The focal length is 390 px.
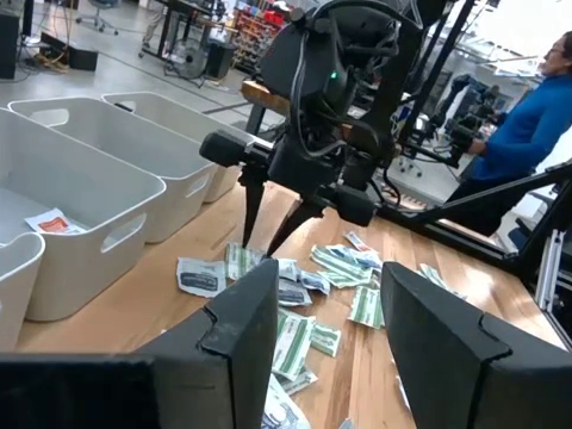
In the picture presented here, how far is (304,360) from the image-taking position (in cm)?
32.5

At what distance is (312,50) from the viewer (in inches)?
12.61

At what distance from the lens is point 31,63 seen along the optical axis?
3.075 m

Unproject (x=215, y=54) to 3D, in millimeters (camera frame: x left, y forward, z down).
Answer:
(665, 3669, -1506)

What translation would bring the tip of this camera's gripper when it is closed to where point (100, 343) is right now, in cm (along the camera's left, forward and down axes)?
(14.7, 17.0, 7.2)

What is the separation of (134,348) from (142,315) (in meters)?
0.036

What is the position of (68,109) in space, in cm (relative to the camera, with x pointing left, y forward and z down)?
(25.4, 45.7, -12.3)

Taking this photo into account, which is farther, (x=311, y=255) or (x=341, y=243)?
(x=341, y=243)

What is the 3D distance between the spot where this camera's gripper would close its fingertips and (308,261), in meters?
0.385

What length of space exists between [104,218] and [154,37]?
14.127ft

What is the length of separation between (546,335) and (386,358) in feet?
1.032

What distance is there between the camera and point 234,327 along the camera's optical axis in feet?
0.224

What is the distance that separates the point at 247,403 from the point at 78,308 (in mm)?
276

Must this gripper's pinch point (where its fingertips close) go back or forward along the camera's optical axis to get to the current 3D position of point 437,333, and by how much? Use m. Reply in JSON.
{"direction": "back", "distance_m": 0.038}

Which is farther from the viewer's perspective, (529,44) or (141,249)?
(529,44)

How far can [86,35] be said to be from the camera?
3961mm

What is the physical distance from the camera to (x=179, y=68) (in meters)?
3.780

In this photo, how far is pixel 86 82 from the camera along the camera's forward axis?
3.125 meters

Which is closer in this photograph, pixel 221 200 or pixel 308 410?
pixel 308 410

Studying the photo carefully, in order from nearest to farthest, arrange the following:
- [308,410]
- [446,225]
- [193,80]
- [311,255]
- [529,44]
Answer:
[308,410], [311,255], [446,225], [529,44], [193,80]

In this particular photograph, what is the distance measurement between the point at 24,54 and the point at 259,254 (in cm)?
353.6

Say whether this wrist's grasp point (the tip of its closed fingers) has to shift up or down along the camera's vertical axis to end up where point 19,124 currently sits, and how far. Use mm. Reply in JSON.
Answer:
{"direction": "up", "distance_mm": 107}

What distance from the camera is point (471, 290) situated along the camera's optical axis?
0.583 metres

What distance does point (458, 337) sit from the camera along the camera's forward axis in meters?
0.064

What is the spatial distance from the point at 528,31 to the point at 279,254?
3.507 m

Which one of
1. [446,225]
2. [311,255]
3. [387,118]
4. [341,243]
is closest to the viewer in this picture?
[311,255]

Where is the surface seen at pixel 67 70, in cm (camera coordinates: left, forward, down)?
(180.3, 323.7, -118.4)
